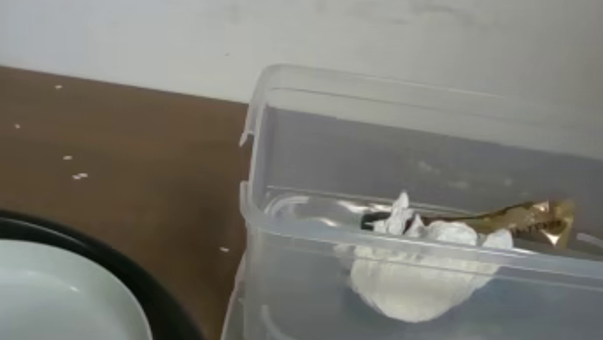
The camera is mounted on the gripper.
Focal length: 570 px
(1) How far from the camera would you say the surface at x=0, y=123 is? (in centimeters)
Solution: 50.5 centimeters
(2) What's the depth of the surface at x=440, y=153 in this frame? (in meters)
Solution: 0.442 meters
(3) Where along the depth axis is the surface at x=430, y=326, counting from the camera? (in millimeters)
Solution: 305 millimeters
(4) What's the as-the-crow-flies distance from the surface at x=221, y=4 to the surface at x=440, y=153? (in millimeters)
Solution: 282 millimeters
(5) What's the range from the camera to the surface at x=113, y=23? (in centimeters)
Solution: 59.3 centimeters
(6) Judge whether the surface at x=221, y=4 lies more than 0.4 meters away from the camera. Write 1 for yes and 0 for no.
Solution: 1
